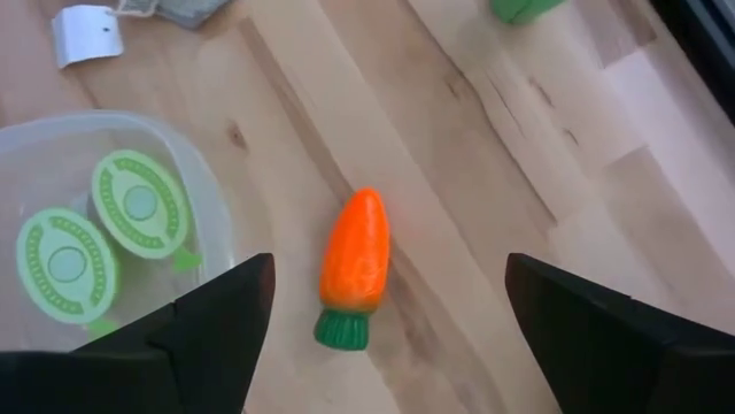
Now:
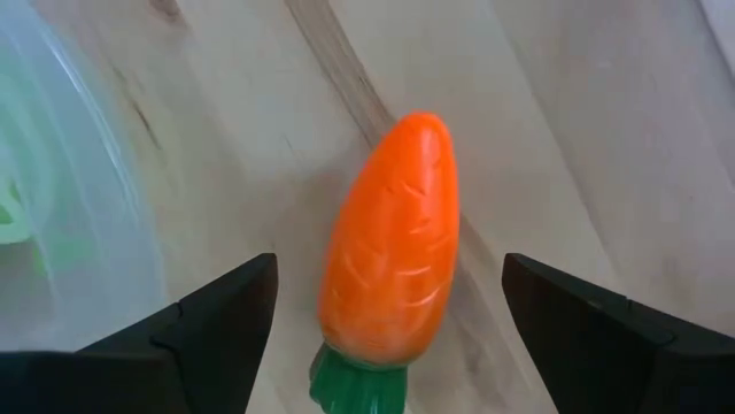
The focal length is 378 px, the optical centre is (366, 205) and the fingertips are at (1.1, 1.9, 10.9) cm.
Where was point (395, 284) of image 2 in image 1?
[355, 267]
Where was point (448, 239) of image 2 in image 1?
[382, 246]
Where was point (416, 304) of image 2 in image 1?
[366, 277]
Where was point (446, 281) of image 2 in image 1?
[382, 267]
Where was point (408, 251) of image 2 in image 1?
[365, 251]
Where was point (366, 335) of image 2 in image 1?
[342, 292]
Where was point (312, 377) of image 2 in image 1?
[316, 331]
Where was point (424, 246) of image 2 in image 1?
[369, 249]
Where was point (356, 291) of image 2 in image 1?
[337, 272]
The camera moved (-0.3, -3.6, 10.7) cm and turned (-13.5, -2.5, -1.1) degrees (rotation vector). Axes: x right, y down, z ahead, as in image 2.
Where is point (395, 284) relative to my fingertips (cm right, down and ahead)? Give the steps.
In image 1: (355, 267)
Lens distortion: small
Without the rotation = (355, 267) rotated by (13.5, 2.5, 1.1) degrees = (371, 177)
Shift in y = 177 − 284 = -107 px
Pixels from centre = 177 − 205 = -28 px
Depth = (focal length × move down − pixels from centre × move ahead) ÷ shift = (378 × (-3.6) − (-28) × 10.7) ÷ (-107) = (-1360.8 − (-299.6)) ÷ (-107) = -1061.2 ÷ (-107) = 9.9 cm
Right of the camera = (x − centre x) × depth ÷ focal length = (395 − 366) × 9.9 ÷ 378 = 0.8 cm
Down from the camera = (y − centre y) × depth ÷ focal length = (284 − 205) × 9.9 ÷ 378 = 2.1 cm
Offset = (right, down, depth) − fingertips = (0.8, 2.1, 9.9) − (1.1, 1.9, 10.9) = (-0.3, 0.2, -1.0) cm
Between the fingers? yes
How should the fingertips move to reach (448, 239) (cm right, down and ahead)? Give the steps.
In image 1: (382, 246)
Lens distortion: small
Without the rotation = (382, 246) rotated by (13.5, 2.5, 1.1) degrees = (399, 157)
Shift in y = 157 − 239 = -82 px
Pixels from centre = 157 − 205 = -48 px
Depth = (focal length × move down − pixels from centre × move ahead) ÷ shift = (378 × (-3.6) − (-48) × 10.7) ÷ (-82) = (-1360.8 − (-513.6)) ÷ (-82) = -847.2 ÷ (-82) = 10.3 cm
Right of the camera = (x − centre x) × depth ÷ focal length = (448 − 366) × 10.3 ÷ 378 = 2.2 cm
Down from the camera = (y − centre y) × depth ÷ focal length = (239 − 205) × 10.3 ÷ 378 = 0.9 cm
Offset = (right, down, depth) − fingertips = (2.2, 0.9, 10.3) − (1.1, 1.9, 10.9) = (1.1, -1.0, -0.6) cm
Between the fingers? maybe
